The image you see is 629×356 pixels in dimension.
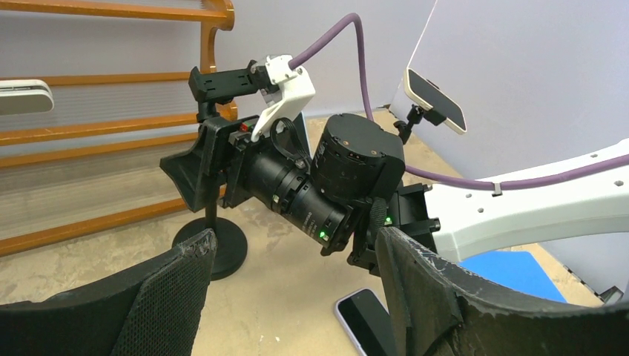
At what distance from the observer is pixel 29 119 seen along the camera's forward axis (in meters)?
0.411

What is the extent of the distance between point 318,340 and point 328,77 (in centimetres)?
62.6

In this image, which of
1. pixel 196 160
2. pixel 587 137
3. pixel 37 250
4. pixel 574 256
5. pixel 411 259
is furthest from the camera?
pixel 574 256

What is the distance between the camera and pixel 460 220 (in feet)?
0.867

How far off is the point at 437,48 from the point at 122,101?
31.09 inches

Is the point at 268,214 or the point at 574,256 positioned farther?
the point at 574,256

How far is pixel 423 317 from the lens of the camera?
101 mm

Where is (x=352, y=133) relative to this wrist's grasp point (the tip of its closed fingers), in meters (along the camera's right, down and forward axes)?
(0.033, -0.061, 0.096)

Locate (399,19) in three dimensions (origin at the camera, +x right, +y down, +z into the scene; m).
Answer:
(0.210, -0.422, 0.828)

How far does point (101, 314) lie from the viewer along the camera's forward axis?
0.227ft

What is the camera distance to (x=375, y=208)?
0.871 ft

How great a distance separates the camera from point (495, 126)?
796mm

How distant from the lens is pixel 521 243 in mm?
265

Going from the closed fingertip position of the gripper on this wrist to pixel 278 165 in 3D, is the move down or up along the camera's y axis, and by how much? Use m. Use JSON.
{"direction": "up", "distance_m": 0.039}

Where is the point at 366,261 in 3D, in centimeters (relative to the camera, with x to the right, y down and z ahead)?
(4.2, 7.2, 28.7)

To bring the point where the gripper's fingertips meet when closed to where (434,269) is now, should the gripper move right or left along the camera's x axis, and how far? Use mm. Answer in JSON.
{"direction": "right", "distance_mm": 42}

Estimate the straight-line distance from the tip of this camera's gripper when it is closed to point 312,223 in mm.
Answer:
135

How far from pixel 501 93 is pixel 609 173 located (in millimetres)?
615

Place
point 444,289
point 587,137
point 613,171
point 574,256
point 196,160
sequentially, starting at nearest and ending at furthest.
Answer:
point 444,289, point 613,171, point 196,160, point 587,137, point 574,256

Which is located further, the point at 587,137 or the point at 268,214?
the point at 587,137

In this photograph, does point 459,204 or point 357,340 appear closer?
point 459,204

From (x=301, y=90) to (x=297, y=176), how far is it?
77 mm

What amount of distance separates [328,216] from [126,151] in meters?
0.498

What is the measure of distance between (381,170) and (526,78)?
0.671 meters

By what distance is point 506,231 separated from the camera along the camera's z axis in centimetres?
26.0

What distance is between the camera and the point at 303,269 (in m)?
0.517

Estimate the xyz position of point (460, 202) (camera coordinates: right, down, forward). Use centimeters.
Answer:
(12.2, 1.8, 27.5)
